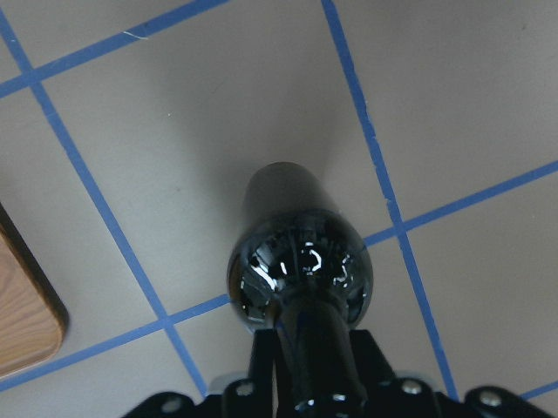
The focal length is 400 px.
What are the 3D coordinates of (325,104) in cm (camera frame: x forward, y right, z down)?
(34.4, 3.8, -9.0)

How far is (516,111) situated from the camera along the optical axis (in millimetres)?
359

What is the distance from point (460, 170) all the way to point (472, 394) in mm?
300

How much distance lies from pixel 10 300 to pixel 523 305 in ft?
1.64

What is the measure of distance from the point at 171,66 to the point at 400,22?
0.19 meters

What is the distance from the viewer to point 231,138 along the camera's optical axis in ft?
1.13

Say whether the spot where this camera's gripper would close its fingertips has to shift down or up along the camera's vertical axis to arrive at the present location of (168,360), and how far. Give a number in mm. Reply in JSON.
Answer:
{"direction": "down", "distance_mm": 92}

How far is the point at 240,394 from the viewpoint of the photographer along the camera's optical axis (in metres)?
0.11

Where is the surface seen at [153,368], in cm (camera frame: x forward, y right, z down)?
(40.1, -12.7, 15.7)

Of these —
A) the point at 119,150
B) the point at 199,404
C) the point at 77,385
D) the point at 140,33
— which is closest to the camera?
the point at 199,404

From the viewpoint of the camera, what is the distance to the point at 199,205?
1.180 ft

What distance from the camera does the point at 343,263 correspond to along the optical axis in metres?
0.18

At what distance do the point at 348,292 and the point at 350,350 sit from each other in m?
0.05

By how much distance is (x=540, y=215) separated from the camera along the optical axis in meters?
0.39

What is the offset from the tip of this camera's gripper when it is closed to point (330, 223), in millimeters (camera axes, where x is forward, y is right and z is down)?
(35, 11, -51)

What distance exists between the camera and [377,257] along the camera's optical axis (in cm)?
38.7

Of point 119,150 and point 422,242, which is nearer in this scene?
point 119,150

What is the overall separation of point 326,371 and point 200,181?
0.26 meters

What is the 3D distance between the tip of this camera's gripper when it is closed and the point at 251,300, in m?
0.04

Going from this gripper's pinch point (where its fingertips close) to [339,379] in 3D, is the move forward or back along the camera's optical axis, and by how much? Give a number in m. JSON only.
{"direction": "back", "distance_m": 0.042}

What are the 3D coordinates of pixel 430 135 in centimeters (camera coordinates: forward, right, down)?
(35.9, 13.2, -6.7)

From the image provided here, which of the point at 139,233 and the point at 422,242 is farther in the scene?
the point at 422,242

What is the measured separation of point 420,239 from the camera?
386mm

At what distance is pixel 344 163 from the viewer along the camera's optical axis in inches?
14.15

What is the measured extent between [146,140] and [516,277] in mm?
378

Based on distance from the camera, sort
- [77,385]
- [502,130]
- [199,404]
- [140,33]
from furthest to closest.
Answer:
1. [77,385]
2. [502,130]
3. [140,33]
4. [199,404]

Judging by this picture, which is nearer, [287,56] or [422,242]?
[287,56]
